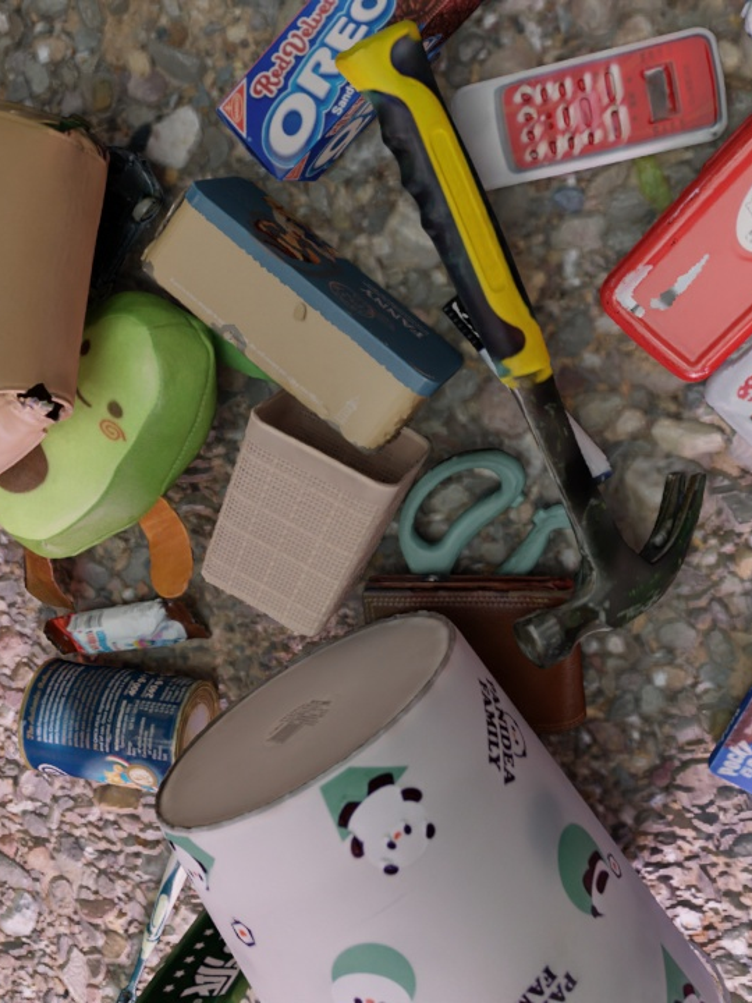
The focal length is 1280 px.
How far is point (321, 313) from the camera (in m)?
0.664
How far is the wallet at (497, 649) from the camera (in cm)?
73.6
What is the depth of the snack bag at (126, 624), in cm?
82.5
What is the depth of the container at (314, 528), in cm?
72.9
